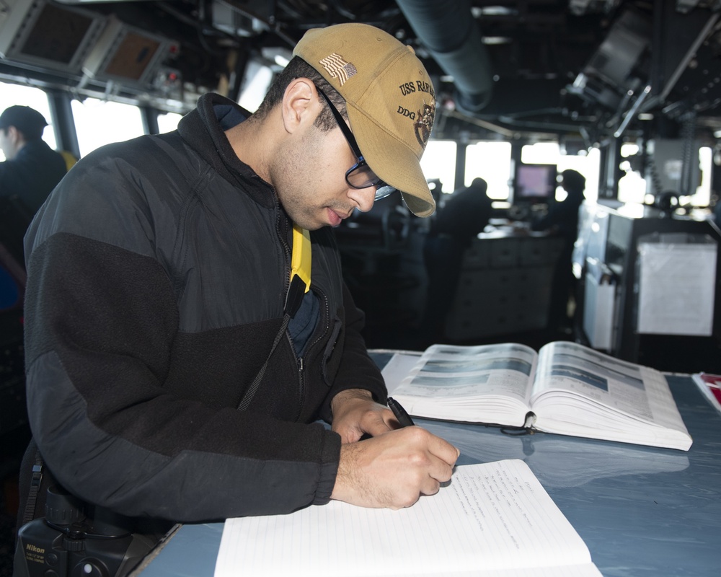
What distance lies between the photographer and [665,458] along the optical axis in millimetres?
1039

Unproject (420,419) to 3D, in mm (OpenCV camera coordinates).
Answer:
(114, 249, 1177)

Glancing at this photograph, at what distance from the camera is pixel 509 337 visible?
512 centimetres

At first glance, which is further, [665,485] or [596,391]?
[596,391]

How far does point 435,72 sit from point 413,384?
5.52 meters

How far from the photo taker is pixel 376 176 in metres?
0.94

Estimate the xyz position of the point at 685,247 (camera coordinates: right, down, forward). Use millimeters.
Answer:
(1411, -180, 2688)

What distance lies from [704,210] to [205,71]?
6411mm

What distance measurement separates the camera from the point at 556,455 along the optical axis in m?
1.03

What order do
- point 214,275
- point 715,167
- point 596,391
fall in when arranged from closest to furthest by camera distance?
1. point 214,275
2. point 596,391
3. point 715,167

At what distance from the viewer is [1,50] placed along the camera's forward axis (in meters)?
3.40

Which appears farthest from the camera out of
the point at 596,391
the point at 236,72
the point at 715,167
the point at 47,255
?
the point at 715,167

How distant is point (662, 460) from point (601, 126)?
21.0ft

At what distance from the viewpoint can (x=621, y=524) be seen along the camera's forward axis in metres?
0.82

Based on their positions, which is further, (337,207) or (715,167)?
(715,167)

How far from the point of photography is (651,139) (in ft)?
16.6

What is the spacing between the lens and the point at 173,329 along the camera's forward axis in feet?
2.70

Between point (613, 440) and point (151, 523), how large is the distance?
30.6 inches

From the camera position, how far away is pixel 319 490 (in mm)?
780

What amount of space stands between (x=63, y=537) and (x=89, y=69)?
4043 millimetres

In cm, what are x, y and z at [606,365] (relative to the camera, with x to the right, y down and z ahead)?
(55, 17, 138)

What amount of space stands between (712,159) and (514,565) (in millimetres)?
9906

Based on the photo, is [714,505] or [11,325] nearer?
[714,505]
